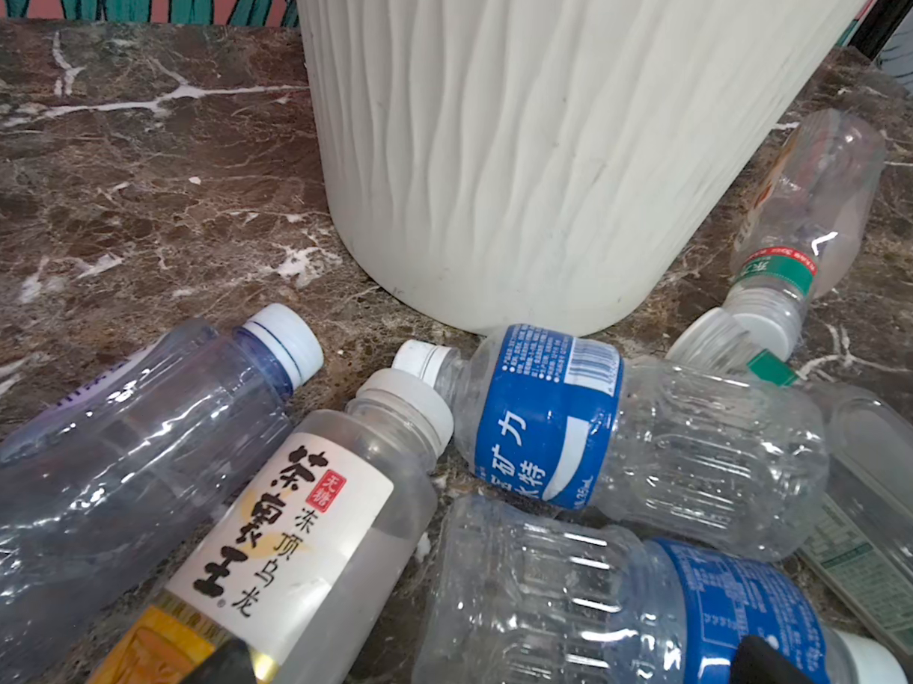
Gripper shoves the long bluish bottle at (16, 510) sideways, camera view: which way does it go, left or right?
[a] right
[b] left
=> b
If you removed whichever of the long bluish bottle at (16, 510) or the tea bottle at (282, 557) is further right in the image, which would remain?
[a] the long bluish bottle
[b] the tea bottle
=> a
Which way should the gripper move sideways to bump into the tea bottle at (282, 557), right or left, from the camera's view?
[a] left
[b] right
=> a
